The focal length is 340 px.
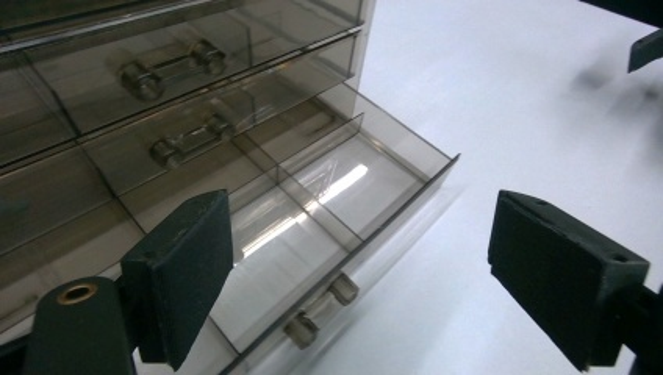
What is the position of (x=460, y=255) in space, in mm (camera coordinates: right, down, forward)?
(71, 37, 184)

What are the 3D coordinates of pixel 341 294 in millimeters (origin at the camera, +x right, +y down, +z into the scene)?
(5, 46, 145)

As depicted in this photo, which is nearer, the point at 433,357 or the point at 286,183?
the point at 433,357

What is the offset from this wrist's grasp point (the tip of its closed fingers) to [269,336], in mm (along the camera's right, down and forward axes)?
(-32, 47, 8)

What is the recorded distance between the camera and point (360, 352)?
0.479 feet

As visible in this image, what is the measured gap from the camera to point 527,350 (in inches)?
6.11

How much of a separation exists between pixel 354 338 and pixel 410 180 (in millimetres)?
104

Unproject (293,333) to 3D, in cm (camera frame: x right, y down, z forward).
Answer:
(-1.5, 5.8, 13.4)

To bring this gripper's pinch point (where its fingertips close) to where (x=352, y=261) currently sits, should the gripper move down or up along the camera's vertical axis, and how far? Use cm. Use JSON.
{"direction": "down", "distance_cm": 2.6}

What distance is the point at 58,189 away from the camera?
117 mm

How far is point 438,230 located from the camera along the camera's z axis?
193 millimetres

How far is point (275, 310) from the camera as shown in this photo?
0.153m

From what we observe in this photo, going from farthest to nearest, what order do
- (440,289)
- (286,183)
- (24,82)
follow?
(286,183) → (440,289) → (24,82)

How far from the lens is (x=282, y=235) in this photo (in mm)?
178

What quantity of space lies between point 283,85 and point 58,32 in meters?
0.095

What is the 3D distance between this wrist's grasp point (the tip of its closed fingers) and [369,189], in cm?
9.3

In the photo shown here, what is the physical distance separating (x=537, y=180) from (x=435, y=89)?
0.109m

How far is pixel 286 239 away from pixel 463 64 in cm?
25.0

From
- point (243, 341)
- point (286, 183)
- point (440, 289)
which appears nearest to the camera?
point (243, 341)

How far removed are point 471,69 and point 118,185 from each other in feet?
0.990

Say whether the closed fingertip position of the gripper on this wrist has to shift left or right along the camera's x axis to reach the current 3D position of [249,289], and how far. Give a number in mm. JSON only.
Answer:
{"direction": "left", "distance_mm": 48}

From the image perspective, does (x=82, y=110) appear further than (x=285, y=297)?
No

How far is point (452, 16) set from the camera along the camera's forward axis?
15.18 inches

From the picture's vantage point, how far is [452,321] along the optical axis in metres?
0.160

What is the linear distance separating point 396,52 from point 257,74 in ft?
0.673

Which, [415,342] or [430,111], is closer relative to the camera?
[415,342]

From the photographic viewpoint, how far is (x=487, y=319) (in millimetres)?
162
